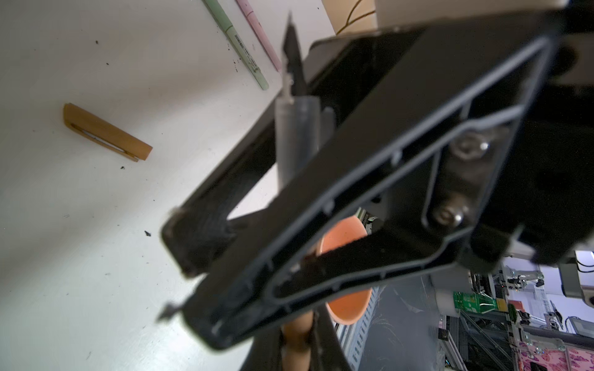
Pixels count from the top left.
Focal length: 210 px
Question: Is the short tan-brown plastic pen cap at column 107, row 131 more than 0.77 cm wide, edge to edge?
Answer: yes

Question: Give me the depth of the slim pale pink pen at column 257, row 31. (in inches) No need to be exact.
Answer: 12 in

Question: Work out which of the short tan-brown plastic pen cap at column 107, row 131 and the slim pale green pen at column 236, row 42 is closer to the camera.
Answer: the short tan-brown plastic pen cap

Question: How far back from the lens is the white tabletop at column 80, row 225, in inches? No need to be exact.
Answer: 6 in

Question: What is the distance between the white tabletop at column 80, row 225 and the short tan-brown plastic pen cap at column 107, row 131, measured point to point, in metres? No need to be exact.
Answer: 0.07 m

